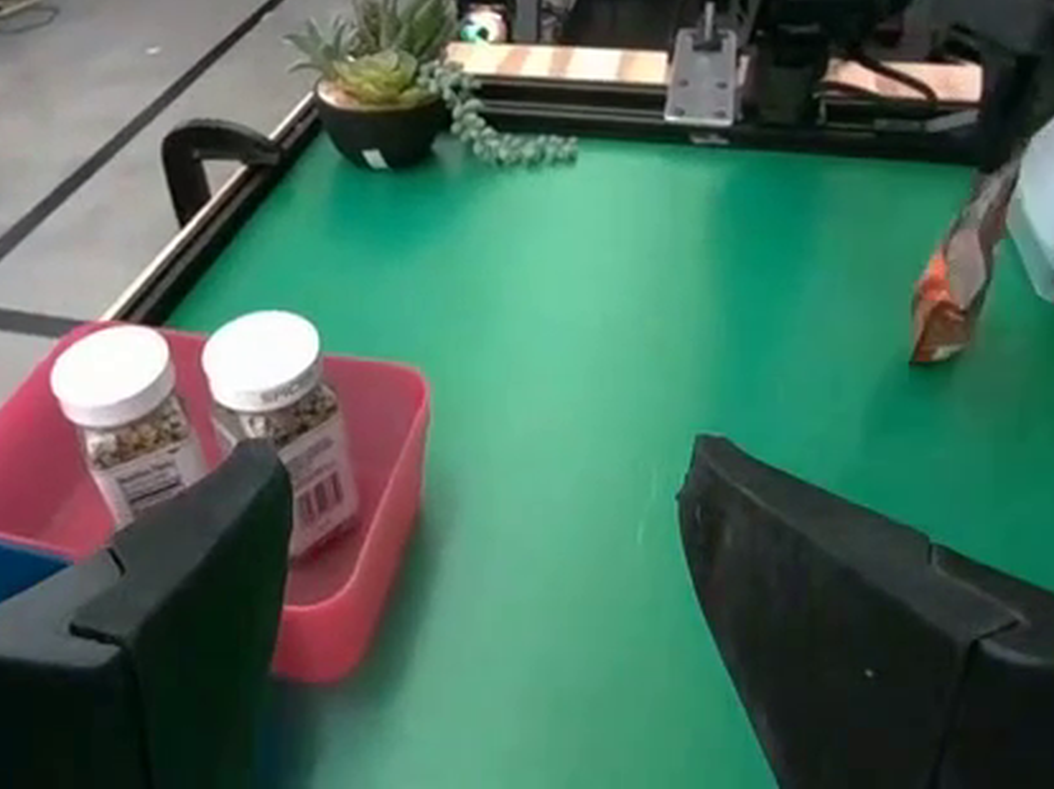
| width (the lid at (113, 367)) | 0.046 m. |
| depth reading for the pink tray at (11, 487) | 0.369 m. |
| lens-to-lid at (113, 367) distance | 0.330 m. |
